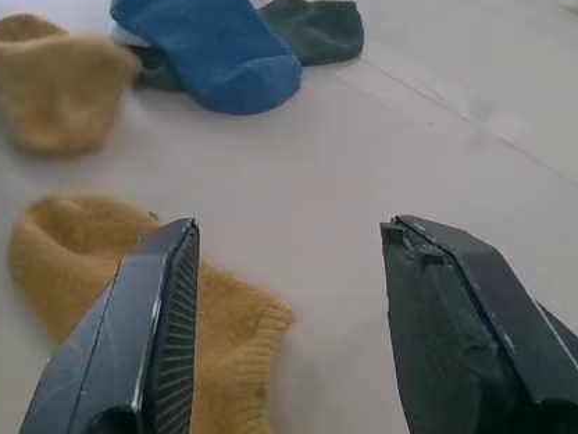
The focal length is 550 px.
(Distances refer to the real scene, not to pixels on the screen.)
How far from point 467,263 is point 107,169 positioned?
0.883 feet

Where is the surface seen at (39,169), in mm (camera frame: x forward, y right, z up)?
(307, -145, 28)

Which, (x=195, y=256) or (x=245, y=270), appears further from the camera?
(x=245, y=270)

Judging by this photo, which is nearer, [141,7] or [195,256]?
[195,256]

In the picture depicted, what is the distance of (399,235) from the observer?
0.309 ft

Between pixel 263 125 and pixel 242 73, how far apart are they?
3.7 centimetres

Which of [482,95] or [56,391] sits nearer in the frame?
[56,391]

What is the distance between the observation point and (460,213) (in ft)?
1.03

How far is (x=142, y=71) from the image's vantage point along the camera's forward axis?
0.36 metres

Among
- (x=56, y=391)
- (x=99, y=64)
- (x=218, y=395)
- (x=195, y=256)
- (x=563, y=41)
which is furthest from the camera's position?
(x=563, y=41)

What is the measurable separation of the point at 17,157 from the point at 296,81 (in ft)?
0.60

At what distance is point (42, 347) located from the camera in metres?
0.24

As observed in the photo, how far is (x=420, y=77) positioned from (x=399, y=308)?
33.8 centimetres

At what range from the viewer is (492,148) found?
35.3 cm

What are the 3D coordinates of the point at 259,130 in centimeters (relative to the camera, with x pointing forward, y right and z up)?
(34.3, -1.9, 5.5)

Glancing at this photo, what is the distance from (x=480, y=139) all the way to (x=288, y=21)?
16.4 centimetres

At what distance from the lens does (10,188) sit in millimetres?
295

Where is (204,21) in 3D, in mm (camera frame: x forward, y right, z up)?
(364, -57, 134)

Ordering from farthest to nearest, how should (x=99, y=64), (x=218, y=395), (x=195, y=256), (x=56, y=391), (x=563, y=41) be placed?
(x=563, y=41)
(x=99, y=64)
(x=218, y=395)
(x=195, y=256)
(x=56, y=391)

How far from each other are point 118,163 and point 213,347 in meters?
0.14

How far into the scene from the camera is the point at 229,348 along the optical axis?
23.1cm

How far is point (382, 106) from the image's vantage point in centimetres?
37.2

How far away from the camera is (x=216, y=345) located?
9.14 inches
